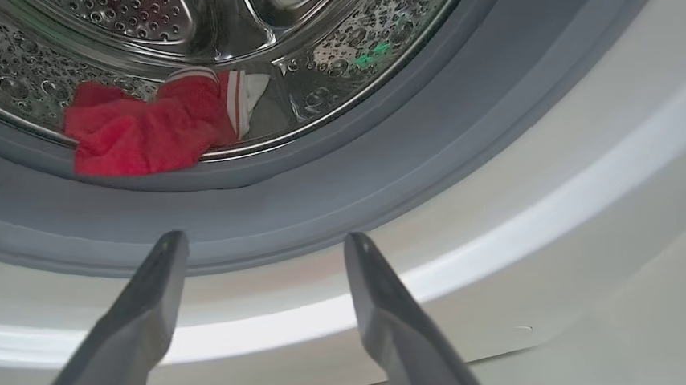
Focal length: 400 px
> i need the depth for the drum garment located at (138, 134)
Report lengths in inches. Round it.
7 inches.
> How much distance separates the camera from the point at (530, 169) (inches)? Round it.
8 inches.
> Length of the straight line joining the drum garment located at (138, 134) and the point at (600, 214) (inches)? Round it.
9 inches.
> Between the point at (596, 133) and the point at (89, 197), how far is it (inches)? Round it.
10 inches.
